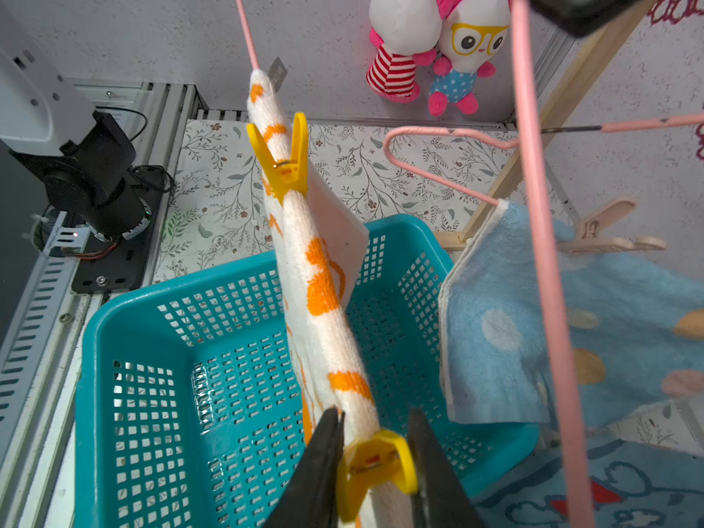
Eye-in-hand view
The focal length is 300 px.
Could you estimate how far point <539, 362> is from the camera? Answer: 30.1 cm or so.
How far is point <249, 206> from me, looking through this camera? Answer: Point <249, 206> sits about 48.2 cm away.
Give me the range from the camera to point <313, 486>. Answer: 6.6 cm.
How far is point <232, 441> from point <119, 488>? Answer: I get 10.7 cm.
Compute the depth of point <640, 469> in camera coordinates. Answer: It's about 28.6 cm away.
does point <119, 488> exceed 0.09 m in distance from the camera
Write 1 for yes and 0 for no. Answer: 1
